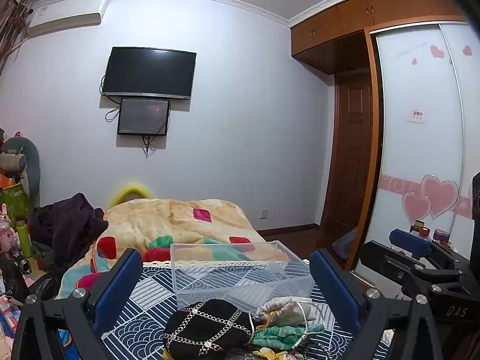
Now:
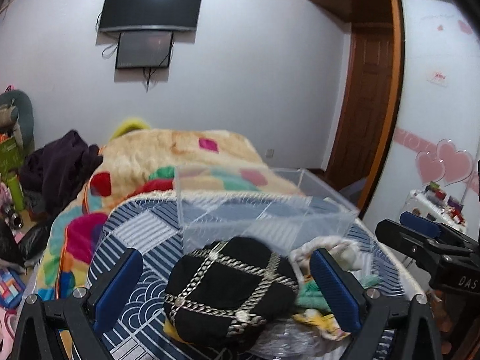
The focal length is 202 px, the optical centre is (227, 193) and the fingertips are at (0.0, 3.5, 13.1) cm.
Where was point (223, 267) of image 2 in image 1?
[201, 318]
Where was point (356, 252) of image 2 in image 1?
[309, 307]
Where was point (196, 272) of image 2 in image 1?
[183, 320]
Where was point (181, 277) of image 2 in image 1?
[174, 323]
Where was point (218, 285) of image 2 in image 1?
[197, 328]
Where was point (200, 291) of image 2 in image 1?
[185, 331]
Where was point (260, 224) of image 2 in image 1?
[239, 288]
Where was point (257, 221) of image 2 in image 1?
[236, 286]
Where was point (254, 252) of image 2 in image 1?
[223, 309]
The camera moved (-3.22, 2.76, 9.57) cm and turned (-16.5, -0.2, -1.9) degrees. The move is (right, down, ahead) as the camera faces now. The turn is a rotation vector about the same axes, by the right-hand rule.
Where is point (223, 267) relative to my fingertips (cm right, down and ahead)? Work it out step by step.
Match in image 1: (201, 318)
Lens distortion: too large to triangulate
Estimated depth ≈ 14.8 cm
Right of the camera ≈ -0.2 cm
Down from the camera ≈ 5.7 cm
From the fingertips = (right, down, depth) - fingertips = (-0.2, 5.7, 14.8) - (0.0, 3.5, 13.1) = (-0.2, 2.2, 1.7) cm
Between the fingers? no
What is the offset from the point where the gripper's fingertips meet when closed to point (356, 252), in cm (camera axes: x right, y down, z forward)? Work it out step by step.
Match in image 1: (309, 307)
Lens distortion: too large to triangulate
Estimated depth ≈ 18.7 cm
Right of the camera ≈ 14.7 cm
Down from the camera ≈ 6.7 cm
From the fingertips = (right, down, depth) - fingertips = (14.7, 6.7, 18.7) - (0.0, 3.5, 13.1) = (14.7, 3.2, 5.6) cm
Between the fingers? no
